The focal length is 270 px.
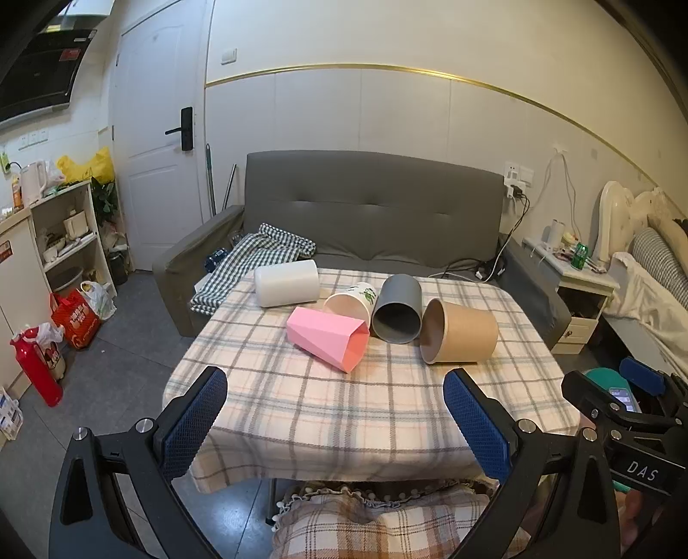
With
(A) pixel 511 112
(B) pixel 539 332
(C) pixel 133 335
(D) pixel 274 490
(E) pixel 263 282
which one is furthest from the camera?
(C) pixel 133 335

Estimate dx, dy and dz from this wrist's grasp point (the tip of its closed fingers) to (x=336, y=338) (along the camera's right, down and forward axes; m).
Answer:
(0.003, 0.015, 0.169)

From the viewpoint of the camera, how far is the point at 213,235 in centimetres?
97.9

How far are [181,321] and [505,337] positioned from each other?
0.989m

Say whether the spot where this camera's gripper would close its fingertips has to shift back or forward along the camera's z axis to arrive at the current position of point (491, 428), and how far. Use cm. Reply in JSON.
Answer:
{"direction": "back", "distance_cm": 6.4}

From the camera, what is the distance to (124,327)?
1.116 meters

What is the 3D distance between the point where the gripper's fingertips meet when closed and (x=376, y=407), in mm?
179

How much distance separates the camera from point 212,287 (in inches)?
32.19

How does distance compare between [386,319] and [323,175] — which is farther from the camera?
[323,175]

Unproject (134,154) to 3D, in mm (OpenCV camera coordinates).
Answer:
(-1280, -897, 1150)

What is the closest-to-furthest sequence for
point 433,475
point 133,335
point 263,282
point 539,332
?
1. point 433,475
2. point 263,282
3. point 539,332
4. point 133,335

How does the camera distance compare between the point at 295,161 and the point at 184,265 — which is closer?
the point at 184,265

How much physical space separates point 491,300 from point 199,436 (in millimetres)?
555

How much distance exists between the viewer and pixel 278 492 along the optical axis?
533mm

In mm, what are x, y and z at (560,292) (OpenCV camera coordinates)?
(979, -9, 839)

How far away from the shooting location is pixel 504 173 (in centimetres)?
94.2

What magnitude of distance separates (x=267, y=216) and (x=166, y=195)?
2.554 ft

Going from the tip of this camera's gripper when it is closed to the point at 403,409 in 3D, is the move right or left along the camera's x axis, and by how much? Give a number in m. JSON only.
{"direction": "right", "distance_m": 0.078}

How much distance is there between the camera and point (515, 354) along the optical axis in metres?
0.343

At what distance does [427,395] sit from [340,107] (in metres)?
1.141

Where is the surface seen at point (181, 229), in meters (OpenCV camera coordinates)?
(-0.931, -0.397, 1.383)

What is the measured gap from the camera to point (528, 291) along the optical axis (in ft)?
2.438

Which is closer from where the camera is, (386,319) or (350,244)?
(386,319)

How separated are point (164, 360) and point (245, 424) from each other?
0.980m

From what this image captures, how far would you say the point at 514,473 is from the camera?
0.149 ft

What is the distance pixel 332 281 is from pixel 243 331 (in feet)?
0.687

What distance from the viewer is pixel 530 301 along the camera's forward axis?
0.721m
